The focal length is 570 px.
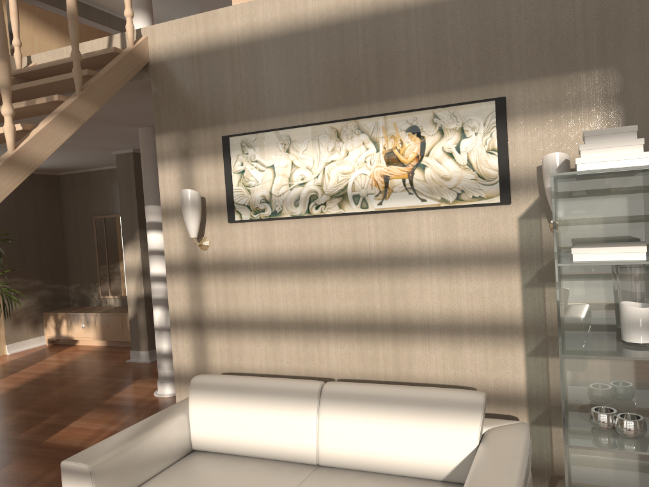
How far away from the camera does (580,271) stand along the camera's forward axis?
226 centimetres

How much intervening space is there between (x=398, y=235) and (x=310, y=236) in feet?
1.60

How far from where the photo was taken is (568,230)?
2269 mm

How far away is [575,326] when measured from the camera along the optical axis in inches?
89.8

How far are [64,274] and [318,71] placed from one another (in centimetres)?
665

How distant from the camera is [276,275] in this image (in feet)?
10.3

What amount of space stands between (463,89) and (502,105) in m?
0.20

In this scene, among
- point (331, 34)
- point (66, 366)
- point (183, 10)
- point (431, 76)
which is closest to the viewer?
point (431, 76)

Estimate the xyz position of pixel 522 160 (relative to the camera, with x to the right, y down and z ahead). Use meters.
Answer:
(0.90, -0.38, 2.58)

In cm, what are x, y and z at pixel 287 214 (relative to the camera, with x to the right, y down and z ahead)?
(-20, -16, 306)

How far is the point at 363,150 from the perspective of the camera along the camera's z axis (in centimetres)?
287

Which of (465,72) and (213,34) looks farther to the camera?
(213,34)

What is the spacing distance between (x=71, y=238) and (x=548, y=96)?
7418 mm

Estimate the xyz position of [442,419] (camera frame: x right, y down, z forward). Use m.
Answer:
(0.48, 0.72, 2.34)

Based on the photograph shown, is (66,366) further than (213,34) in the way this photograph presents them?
Yes

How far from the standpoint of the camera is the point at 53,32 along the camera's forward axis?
5.28 meters

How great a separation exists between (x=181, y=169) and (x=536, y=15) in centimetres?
205

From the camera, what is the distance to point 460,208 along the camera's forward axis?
107 inches

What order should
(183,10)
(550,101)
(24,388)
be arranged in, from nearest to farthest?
1. (550,101)
2. (24,388)
3. (183,10)

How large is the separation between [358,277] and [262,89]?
3.77 ft

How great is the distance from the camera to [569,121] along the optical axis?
249 cm

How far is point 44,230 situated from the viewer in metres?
7.99

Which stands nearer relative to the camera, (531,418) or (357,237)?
(531,418)
